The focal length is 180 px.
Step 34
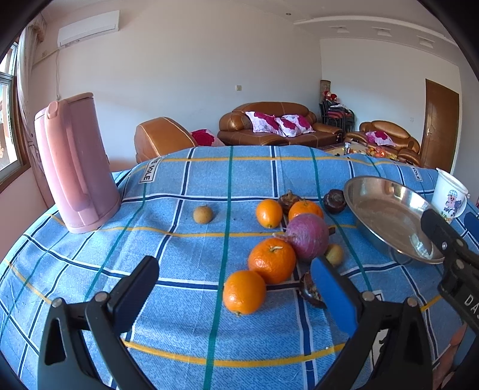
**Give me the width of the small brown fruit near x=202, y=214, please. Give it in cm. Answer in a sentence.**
It's about 3 cm across.

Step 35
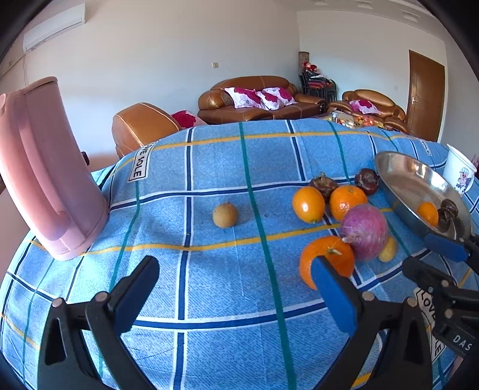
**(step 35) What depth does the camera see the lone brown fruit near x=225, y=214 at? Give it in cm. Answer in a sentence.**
It's 19 cm away.

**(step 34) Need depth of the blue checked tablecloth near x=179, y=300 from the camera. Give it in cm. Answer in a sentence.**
It's 16 cm away.

